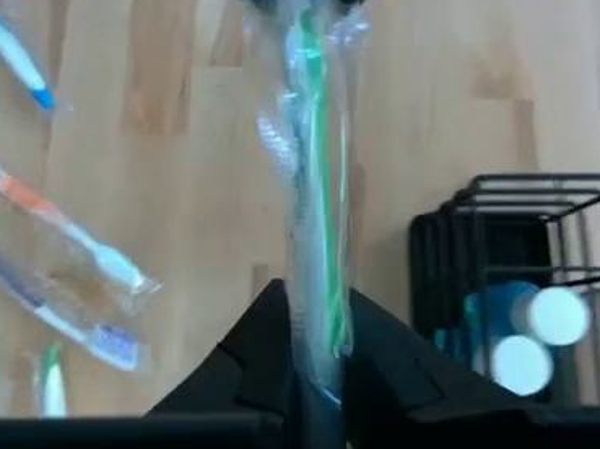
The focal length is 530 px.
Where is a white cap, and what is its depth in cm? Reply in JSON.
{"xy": [558, 311], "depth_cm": 21.0}
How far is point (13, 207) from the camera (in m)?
0.33
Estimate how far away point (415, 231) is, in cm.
31.7
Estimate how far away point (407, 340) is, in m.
0.08
